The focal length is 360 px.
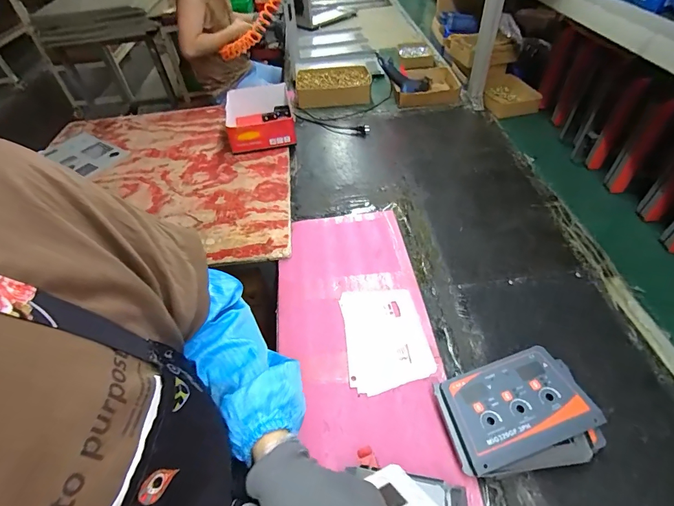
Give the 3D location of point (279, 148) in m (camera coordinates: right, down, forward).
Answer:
(-0.176, -0.321, 1.107)

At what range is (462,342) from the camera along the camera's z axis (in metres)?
0.65

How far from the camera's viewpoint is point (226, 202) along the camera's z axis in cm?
95.5

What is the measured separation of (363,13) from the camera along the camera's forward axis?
2.27 m

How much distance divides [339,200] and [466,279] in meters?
0.39

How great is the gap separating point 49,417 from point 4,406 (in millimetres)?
21

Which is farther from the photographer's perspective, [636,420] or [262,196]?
[262,196]

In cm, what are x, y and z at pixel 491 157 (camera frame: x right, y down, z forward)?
(44.0, -27.1, 102.2)

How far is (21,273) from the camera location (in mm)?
195

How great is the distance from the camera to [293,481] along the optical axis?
0.27m

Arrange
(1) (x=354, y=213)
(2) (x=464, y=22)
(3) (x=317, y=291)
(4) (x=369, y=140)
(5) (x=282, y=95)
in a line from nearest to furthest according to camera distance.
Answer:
(3) (x=317, y=291) → (1) (x=354, y=213) → (4) (x=369, y=140) → (5) (x=282, y=95) → (2) (x=464, y=22)

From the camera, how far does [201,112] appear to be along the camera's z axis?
1.38 m

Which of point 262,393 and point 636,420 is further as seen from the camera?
point 636,420

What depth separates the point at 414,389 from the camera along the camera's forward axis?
1.937 ft

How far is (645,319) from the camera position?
663 mm

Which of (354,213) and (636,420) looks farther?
(354,213)

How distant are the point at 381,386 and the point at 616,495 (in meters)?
0.34

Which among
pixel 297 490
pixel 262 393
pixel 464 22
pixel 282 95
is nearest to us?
pixel 297 490

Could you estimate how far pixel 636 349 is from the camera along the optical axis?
614 millimetres

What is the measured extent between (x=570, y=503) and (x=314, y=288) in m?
0.52

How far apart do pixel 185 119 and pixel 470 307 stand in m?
1.19

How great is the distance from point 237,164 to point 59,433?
3.229ft

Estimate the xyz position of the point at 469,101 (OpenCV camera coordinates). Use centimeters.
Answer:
(47.0, -53.7, 128.0)
